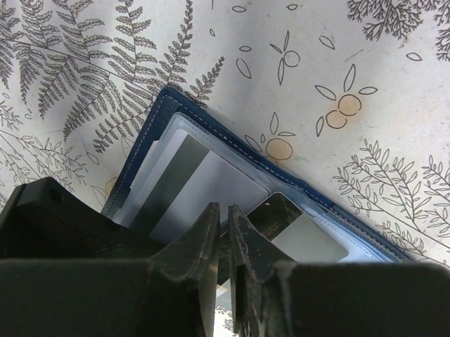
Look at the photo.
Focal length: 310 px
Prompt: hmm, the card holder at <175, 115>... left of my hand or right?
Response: left

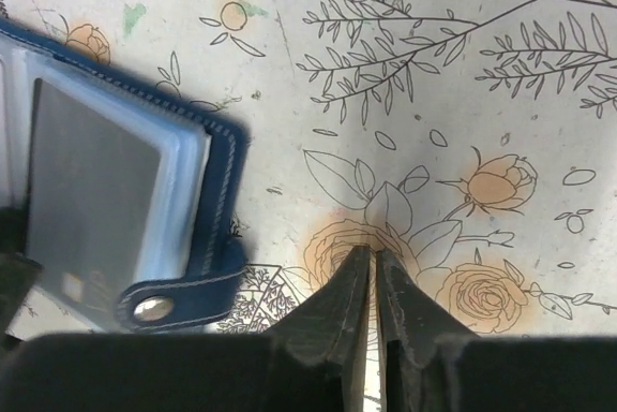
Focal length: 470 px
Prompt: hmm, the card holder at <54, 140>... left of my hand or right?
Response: left

